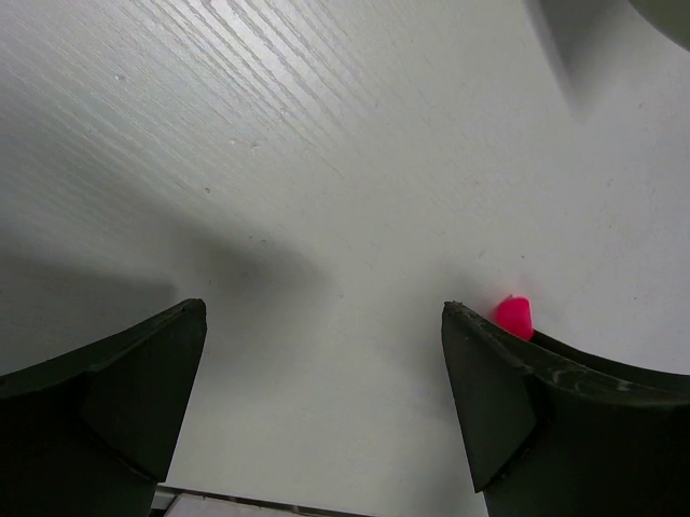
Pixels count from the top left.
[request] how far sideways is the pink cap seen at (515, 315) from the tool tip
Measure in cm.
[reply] 12.8 cm right
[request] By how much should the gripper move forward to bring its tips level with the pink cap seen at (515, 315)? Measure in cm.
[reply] approximately 7.5 cm
